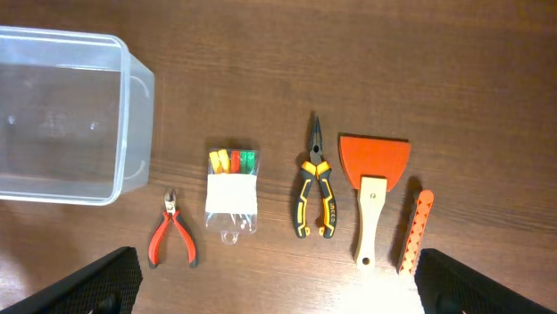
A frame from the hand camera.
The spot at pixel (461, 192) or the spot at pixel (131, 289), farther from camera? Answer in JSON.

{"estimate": "spot at pixel (461, 192)"}

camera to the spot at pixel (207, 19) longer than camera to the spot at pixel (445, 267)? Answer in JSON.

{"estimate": true}

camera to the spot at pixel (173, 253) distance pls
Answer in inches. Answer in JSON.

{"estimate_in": 16.1}

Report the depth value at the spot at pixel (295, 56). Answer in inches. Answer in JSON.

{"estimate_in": 16.0}

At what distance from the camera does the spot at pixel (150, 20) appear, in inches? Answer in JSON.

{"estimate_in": 16.1}

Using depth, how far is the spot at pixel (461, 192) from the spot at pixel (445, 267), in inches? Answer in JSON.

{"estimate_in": 15.3}

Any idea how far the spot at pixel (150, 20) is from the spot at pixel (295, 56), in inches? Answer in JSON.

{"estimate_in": 8.4}

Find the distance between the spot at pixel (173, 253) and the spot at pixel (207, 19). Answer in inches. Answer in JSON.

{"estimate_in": 13.2}

